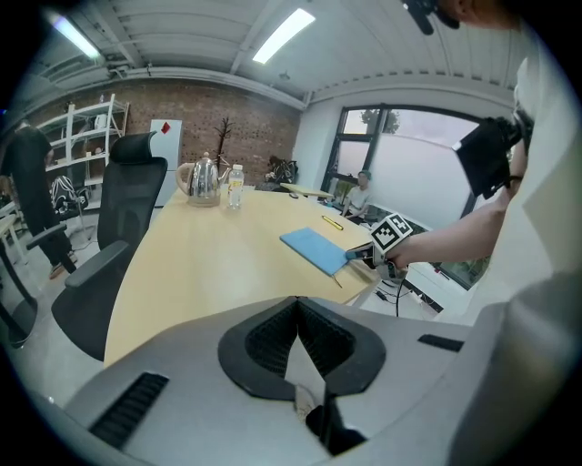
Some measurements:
Prompt: Is pixel (209, 123) less than 500 centimetres from the camera?
[a] Yes [b] No
Response: a

Prompt: How much distance separates the camera from pixel (191, 309)?
[a] 18.1 centimetres [b] 10.3 centimetres [c] 32.0 centimetres [d] 56.5 centimetres
Response: a

Prompt: How far is pixel (318, 150) to pixel (330, 273)?
[a] 1201.8 centimetres [b] 617.7 centimetres [c] 317.5 centimetres [d] 2338.2 centimetres
Response: c

Prompt: Give the 3D distance separating pixel (239, 195) and pixel (191, 309).
[a] 33.4 centimetres [b] 14.4 centimetres [c] 21.9 centimetres [d] 50.9 centimetres
Response: d

Prompt: Okay, pixel (330, 273) versus pixel (239, 195): which one's closer to the camera?
[a] pixel (330, 273) [b] pixel (239, 195)
Response: a

